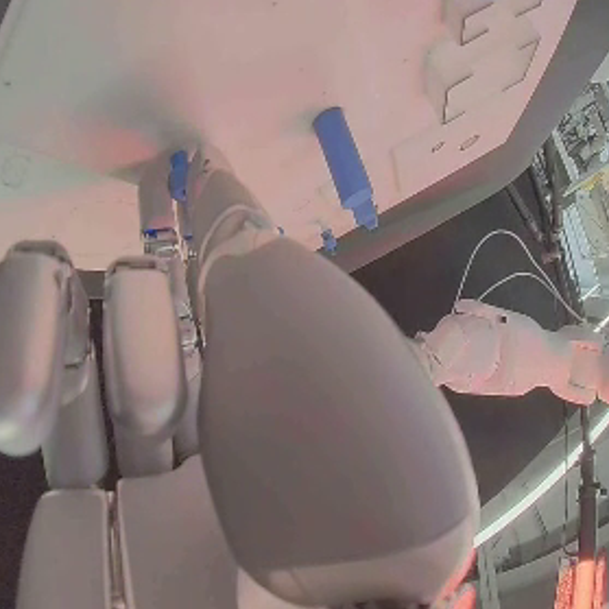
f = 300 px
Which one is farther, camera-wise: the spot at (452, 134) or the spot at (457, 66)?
Looks like the spot at (452, 134).

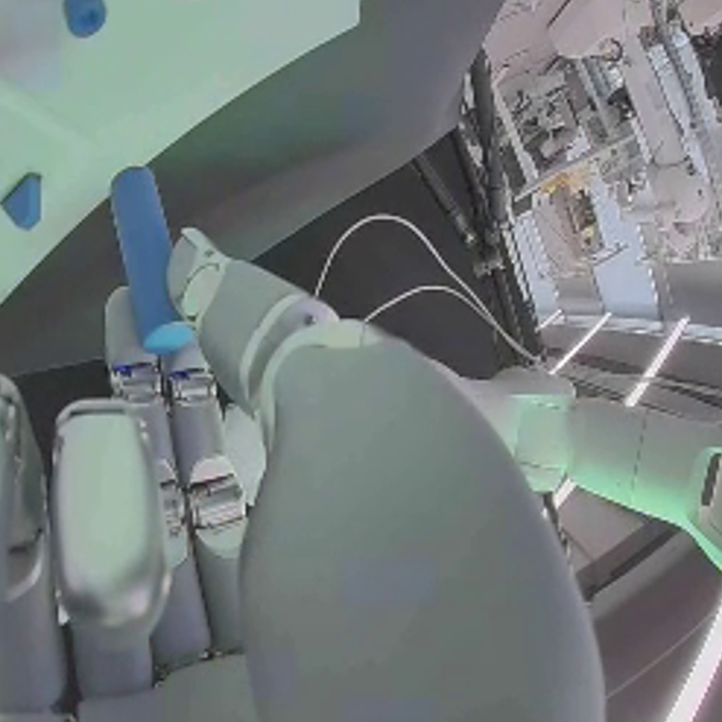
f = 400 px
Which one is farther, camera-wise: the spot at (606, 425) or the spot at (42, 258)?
Looks like the spot at (606, 425).

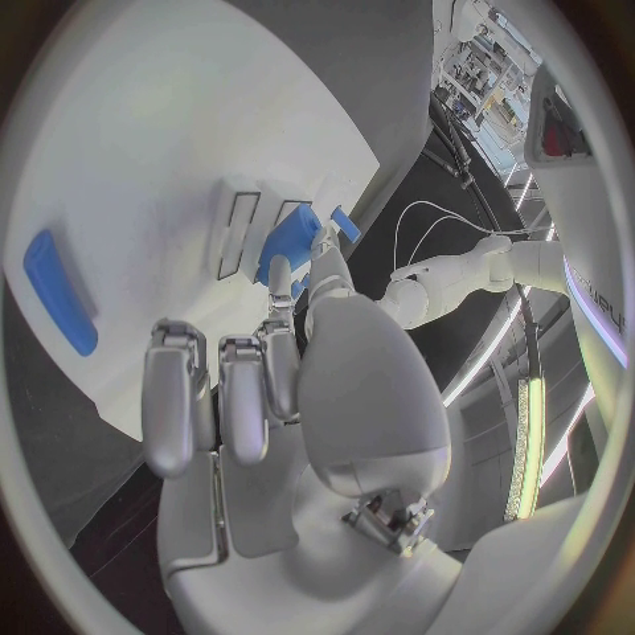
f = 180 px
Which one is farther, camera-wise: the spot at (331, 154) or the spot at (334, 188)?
Looks like the spot at (334, 188).

